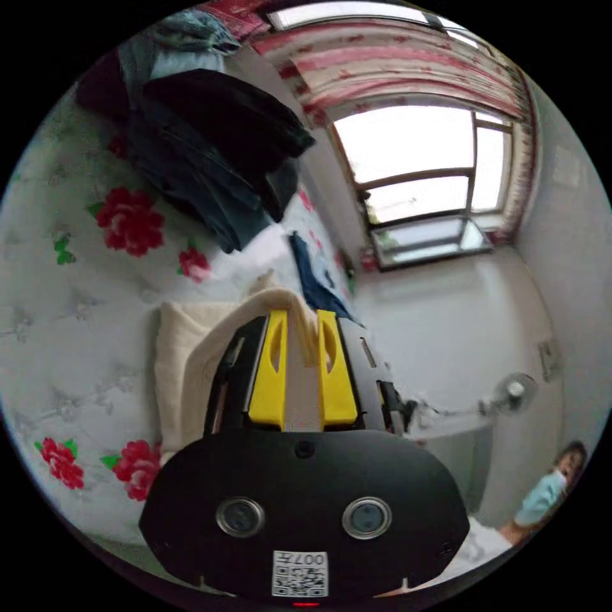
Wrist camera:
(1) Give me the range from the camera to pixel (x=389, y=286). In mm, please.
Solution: Maybe 2110 mm.
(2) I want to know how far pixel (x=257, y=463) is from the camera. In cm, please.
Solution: 4.1 cm, roughly.
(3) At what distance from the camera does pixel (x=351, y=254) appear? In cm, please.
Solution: That's 218.0 cm.
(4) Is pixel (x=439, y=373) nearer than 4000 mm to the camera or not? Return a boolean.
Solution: true
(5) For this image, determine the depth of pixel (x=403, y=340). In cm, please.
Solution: Looks like 181.6 cm.
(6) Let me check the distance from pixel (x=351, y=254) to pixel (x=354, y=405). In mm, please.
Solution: Looks like 2308 mm.
